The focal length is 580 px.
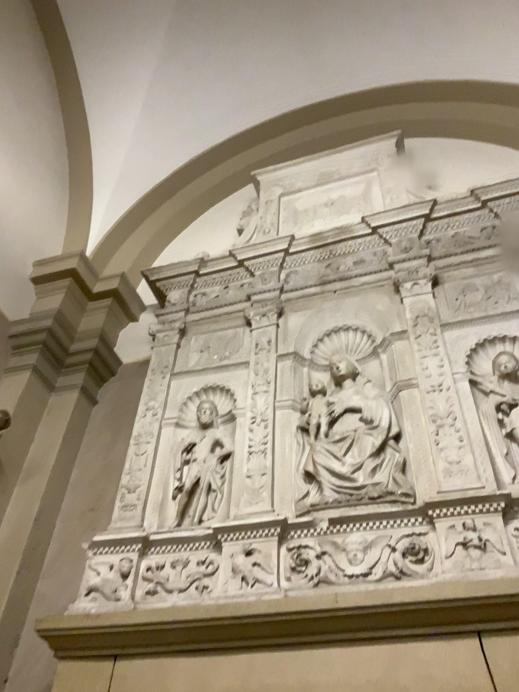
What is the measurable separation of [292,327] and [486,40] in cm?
237

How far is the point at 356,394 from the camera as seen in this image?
2.57 metres

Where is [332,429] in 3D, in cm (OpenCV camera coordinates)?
(30, 36, 245)

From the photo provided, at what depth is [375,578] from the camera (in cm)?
193

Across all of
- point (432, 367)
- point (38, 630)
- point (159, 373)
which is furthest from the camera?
point (159, 373)

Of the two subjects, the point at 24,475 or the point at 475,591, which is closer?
the point at 475,591

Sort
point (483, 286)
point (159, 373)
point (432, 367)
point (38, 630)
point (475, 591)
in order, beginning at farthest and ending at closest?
point (159, 373) > point (483, 286) > point (432, 367) > point (38, 630) > point (475, 591)

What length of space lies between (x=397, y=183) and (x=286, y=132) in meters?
1.29

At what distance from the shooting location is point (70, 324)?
3.39m

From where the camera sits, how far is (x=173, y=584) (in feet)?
7.12

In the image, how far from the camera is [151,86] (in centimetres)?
421

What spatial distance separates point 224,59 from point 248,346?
8.05 ft

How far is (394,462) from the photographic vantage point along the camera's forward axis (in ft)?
7.45

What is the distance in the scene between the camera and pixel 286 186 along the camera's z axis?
3.85m

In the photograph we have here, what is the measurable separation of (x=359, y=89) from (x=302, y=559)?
347 cm

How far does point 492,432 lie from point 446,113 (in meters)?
2.63

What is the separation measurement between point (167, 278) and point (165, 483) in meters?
1.47

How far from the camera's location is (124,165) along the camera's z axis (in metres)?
4.19

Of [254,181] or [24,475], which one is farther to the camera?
[254,181]

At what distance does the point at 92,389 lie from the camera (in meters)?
3.30

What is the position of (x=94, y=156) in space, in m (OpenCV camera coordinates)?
(-1.19, -1.34, 4.16)

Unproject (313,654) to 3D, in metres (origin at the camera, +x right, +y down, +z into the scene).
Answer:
(0.16, 0.96, 1.81)

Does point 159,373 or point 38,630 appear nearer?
point 38,630
